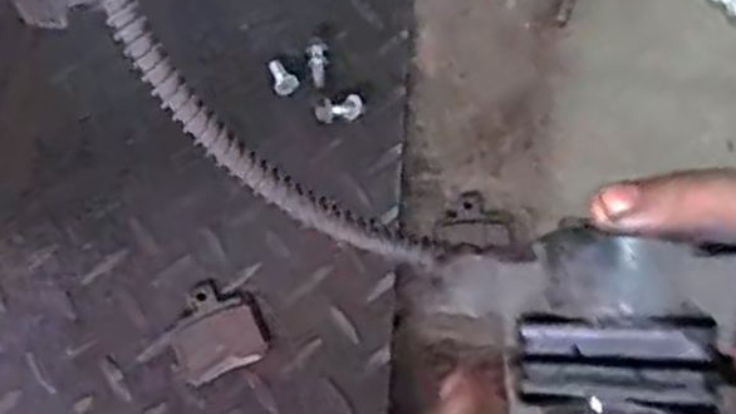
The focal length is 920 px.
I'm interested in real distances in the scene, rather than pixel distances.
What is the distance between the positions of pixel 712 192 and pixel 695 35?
1.562 ft

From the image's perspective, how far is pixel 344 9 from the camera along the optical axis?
24.92 inches

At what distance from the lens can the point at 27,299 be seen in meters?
0.541

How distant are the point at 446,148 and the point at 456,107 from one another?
0.032 metres

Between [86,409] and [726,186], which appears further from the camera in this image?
[86,409]

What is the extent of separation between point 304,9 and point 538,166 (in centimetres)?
19.1

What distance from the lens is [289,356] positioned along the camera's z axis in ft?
1.755

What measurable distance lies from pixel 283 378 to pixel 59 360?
0.423 ft

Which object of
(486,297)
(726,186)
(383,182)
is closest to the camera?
(726,186)

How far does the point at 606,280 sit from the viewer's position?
22.5 cm

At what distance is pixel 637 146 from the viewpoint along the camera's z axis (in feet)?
2.051

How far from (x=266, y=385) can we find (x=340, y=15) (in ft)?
0.851

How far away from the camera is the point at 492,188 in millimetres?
601

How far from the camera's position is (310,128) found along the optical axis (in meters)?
0.597

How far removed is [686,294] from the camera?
22.2 centimetres

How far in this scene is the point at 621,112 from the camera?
0.633m

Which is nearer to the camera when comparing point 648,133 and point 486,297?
point 486,297

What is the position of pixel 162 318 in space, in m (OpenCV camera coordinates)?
(-0.121, 0.065, 0.541)

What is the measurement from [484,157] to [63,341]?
28.8cm

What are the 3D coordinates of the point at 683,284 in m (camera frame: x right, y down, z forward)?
(0.075, 0.018, 0.223)

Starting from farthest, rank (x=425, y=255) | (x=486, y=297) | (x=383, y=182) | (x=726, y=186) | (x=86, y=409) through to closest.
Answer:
(x=383, y=182) → (x=86, y=409) → (x=425, y=255) → (x=486, y=297) → (x=726, y=186)

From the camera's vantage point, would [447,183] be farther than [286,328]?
Yes

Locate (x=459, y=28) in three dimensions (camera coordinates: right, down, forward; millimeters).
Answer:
(64, -126, 645)
